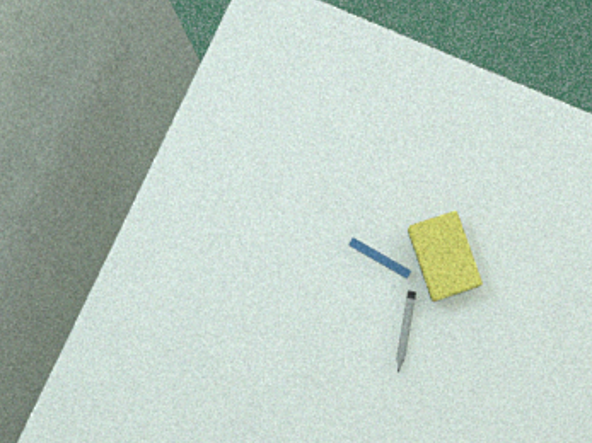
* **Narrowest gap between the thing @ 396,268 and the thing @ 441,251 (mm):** 12
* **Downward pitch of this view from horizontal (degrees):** 78
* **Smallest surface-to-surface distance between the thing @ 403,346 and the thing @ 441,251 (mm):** 15
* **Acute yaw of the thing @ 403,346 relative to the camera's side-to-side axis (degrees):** 79
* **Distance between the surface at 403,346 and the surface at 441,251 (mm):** 129
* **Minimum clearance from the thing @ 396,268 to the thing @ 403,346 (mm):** 15
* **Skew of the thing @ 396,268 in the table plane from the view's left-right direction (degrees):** 31
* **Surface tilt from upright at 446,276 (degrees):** 90
